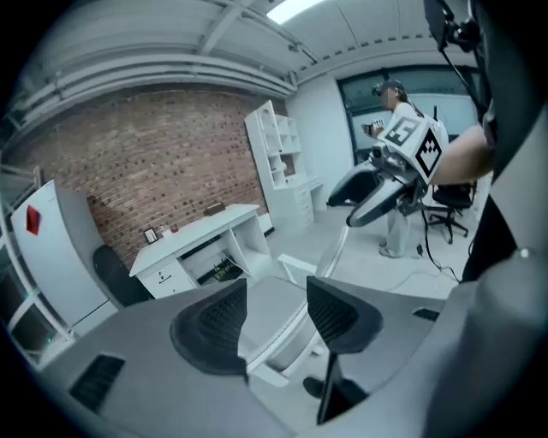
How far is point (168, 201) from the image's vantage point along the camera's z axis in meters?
1.120

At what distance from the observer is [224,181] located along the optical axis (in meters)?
1.577

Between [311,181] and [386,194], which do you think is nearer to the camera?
[386,194]

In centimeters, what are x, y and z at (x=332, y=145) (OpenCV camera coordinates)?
(104.7, -131.3, 210.5)

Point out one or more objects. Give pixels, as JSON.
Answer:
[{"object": "rail", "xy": [287, 328]}]

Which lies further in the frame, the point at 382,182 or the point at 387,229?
the point at 387,229

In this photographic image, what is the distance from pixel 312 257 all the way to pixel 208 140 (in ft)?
6.150

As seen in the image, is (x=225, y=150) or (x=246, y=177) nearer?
(x=225, y=150)

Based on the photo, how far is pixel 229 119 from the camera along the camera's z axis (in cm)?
148.9

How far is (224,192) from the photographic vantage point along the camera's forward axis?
159.3cm

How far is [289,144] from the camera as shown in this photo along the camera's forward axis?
1.998 meters

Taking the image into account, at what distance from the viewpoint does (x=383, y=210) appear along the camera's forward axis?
156 mm

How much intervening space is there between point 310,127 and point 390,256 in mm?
2484

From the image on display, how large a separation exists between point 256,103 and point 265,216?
194.2 cm

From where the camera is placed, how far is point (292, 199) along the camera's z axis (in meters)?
1.688

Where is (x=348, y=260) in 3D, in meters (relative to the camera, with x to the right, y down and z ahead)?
(0.735, 0.448, 1.184)

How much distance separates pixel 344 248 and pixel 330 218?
2.778ft

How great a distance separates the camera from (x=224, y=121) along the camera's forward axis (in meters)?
1.446
